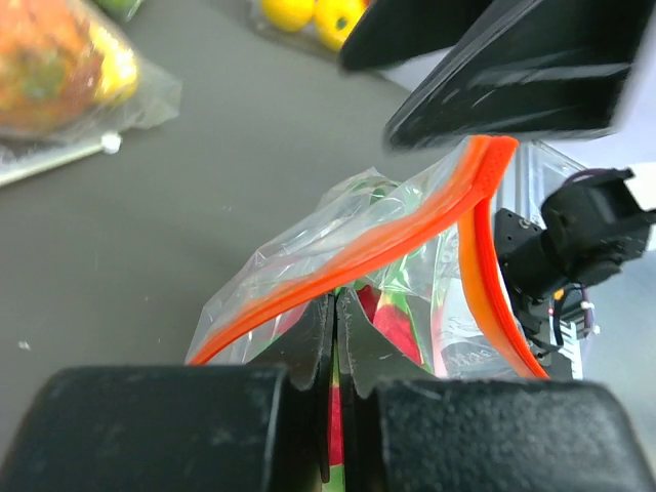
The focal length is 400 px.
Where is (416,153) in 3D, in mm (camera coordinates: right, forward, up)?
(110, 526, 123)

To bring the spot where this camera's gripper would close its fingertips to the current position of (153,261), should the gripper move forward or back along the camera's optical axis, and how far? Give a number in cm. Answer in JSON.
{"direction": "forward", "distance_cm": 16.9}

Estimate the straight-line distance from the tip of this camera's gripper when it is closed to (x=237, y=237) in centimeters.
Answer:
22.9

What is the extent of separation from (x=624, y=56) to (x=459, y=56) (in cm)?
5.3

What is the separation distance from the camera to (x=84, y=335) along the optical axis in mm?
274

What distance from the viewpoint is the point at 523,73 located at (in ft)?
0.445

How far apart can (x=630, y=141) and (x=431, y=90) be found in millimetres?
691

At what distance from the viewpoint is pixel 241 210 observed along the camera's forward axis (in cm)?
37.5

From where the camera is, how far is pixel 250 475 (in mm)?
31

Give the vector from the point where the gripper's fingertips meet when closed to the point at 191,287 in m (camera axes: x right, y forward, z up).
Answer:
(-0.115, 0.170, -0.014)

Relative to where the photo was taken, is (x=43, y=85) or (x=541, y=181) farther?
(x=541, y=181)

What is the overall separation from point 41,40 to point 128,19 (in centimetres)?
20.4

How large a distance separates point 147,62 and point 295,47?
0.204 m

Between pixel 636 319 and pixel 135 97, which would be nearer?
pixel 135 97

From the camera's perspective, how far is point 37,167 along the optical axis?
1.006 feet

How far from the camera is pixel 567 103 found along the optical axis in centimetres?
14.3

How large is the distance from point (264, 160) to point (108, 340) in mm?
227

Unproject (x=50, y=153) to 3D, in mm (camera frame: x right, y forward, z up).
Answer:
(-224, 315, 74)

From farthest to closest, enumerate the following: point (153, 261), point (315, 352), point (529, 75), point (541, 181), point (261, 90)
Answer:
point (541, 181), point (261, 90), point (153, 261), point (529, 75), point (315, 352)

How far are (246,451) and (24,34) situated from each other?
0.316 meters

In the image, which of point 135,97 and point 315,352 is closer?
point 315,352

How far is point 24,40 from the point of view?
24.3cm

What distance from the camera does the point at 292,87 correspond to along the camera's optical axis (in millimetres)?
497

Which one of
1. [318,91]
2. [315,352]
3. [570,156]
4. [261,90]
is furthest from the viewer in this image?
[570,156]

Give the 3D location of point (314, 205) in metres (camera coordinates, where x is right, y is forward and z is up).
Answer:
(-0.020, 0.414, 0.042)

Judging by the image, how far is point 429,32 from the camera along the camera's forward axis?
0.201 meters

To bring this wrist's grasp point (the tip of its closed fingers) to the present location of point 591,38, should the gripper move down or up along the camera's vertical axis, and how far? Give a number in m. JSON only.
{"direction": "up", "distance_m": 0.088}
